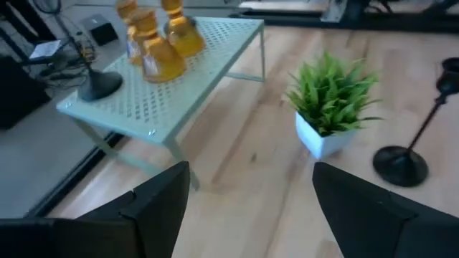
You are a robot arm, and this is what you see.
Give the sideways direction in the photo in which the plant at (330,98) must be moved to align with the gripper. Return JSON.
Answer: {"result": "left"}
Which sideways direction, as seen in the image, moves the gripper away from the white pot at (326,140)? Return JSON.
Answer: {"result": "left"}
Should the white pot at (326,140) go down or up in the frame in order to reach the plant at (330,98)? Return JSON.
Answer: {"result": "up"}
In the direction the gripper is pointing, would moving 100 mm leave the fingertips short of the white pot at (326,140)? Return JSON.
Answer: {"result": true}
